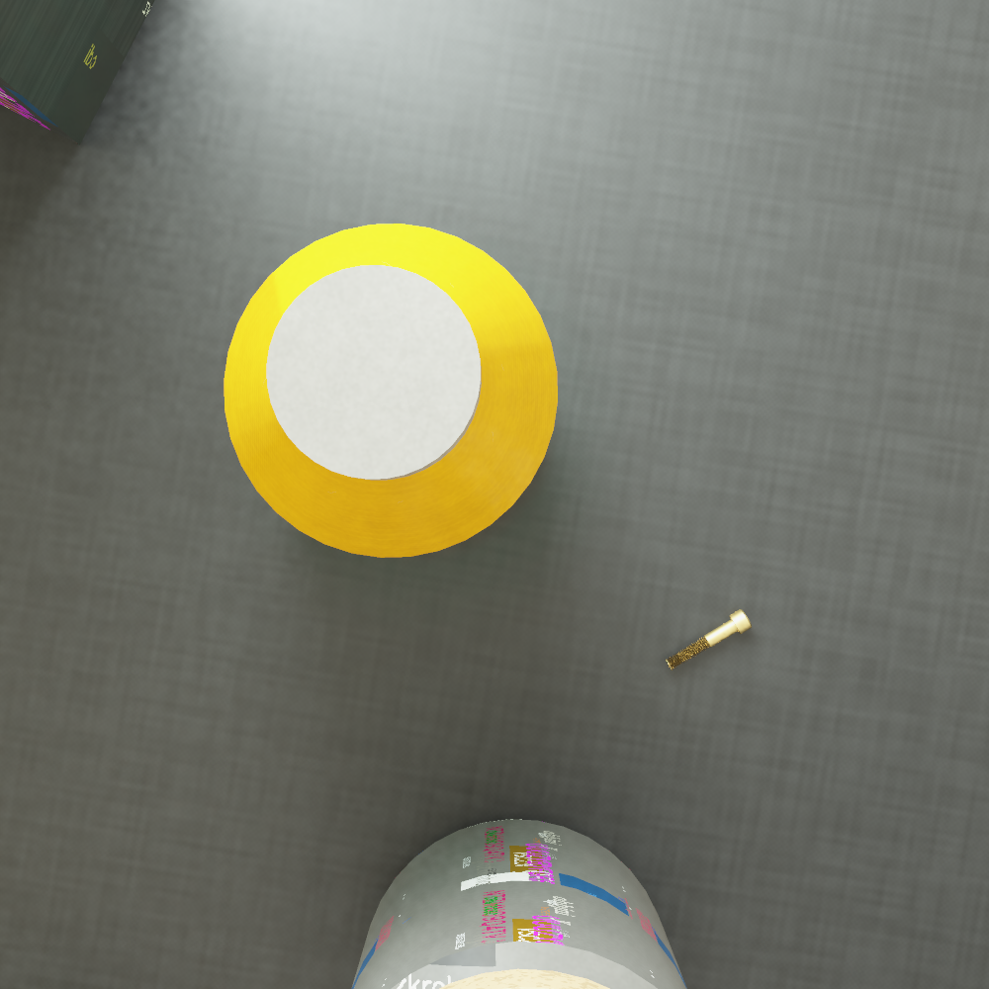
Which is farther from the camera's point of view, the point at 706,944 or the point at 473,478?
the point at 706,944

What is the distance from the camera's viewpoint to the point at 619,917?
0.347m

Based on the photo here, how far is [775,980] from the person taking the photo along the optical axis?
428 millimetres

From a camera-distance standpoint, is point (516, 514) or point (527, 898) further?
point (516, 514)

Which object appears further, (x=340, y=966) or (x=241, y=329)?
(x=340, y=966)

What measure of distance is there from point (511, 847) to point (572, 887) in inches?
1.39

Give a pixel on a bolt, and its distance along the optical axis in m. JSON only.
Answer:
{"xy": [712, 638], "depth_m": 0.425}

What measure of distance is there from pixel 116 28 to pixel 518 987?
0.736ft

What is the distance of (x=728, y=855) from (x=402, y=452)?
18.3cm

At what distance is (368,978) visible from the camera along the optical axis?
0.333 meters

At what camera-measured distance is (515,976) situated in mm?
293

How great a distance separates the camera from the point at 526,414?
0.314 metres

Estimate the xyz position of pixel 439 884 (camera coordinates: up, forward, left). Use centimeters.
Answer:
(-7.2, 36.9, 1.0)

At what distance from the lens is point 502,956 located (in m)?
0.303

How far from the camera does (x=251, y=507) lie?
1.406 feet

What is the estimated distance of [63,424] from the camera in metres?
0.429

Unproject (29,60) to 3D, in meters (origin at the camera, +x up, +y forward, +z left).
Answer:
(0.081, 0.370, 0.086)

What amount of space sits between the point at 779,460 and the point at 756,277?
40mm
